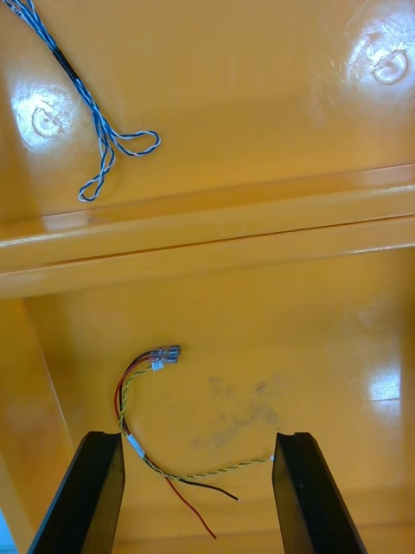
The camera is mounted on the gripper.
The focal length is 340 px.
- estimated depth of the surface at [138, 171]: 21.5cm
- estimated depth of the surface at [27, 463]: 23.0cm
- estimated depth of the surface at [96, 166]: 21.5cm
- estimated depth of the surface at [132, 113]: 20.5cm
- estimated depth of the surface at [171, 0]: 18.7cm
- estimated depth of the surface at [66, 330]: 25.3cm
